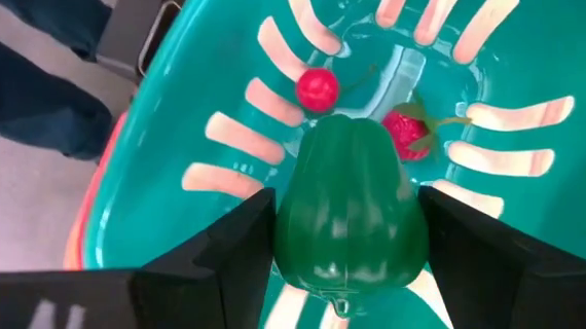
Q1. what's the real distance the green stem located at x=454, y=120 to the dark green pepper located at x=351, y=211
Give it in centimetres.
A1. The distance is about 14.2 cm.

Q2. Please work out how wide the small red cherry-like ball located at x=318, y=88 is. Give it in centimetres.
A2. About 2.6 cm.

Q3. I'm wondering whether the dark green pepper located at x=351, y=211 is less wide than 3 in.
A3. Yes.

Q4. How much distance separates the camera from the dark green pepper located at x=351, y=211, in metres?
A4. That's 0.085 m.

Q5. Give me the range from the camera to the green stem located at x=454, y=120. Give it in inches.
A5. The camera is 7.9 in from the green stem located at x=454, y=120.

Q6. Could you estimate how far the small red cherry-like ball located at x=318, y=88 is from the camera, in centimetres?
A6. I'd estimate 19.2 cm.

